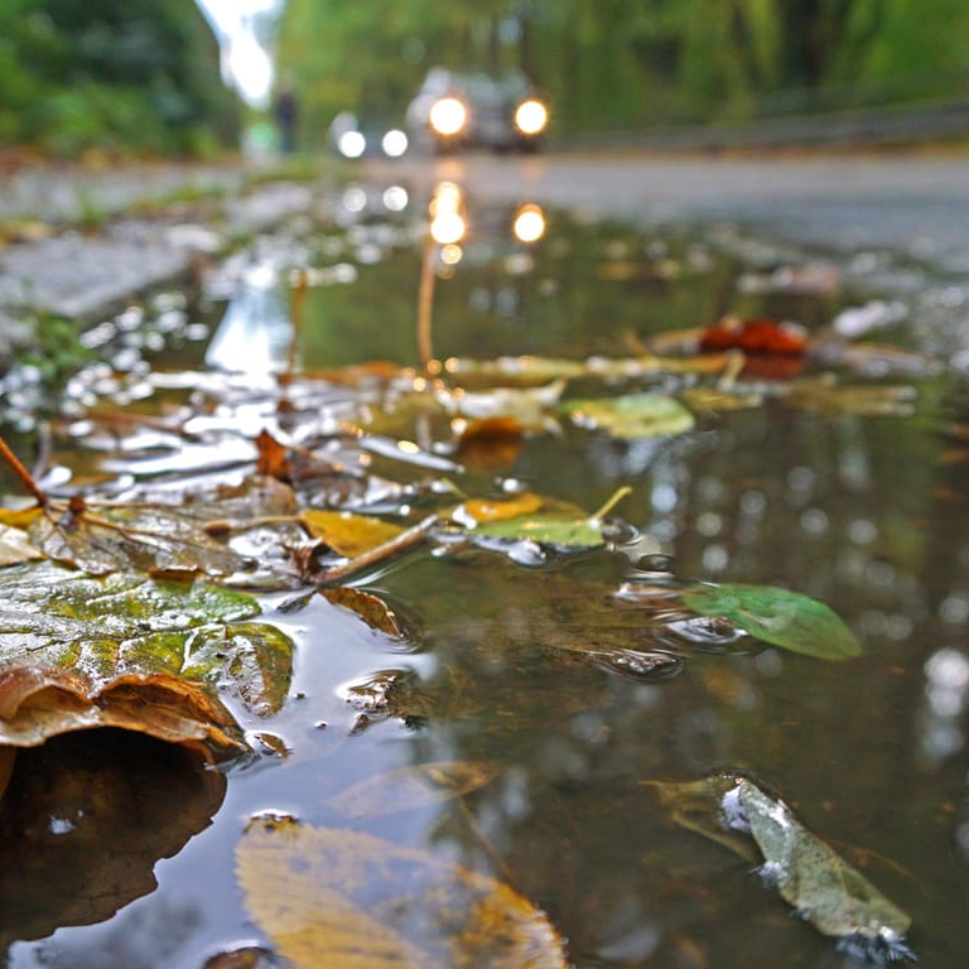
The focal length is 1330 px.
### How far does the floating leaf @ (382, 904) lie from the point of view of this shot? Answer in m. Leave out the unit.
0.282

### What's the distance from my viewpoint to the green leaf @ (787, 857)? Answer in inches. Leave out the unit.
11.6

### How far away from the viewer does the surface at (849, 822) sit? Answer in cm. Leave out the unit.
30.5

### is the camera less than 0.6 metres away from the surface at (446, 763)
Yep

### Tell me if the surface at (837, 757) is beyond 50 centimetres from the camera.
Nope

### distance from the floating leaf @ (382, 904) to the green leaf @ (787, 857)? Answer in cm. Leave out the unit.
9.1

